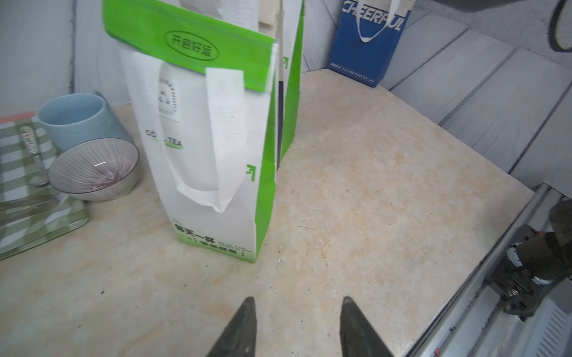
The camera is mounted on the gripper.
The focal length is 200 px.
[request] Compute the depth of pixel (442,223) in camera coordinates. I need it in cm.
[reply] 40.9 centimetres
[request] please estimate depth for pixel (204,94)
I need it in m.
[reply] 0.143 metres
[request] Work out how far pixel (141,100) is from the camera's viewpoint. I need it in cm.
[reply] 15.2 centimetres
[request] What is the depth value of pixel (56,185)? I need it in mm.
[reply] 265 millimetres
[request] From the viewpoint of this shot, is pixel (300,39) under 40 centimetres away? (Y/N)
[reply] Y
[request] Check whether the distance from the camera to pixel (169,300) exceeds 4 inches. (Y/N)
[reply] Y
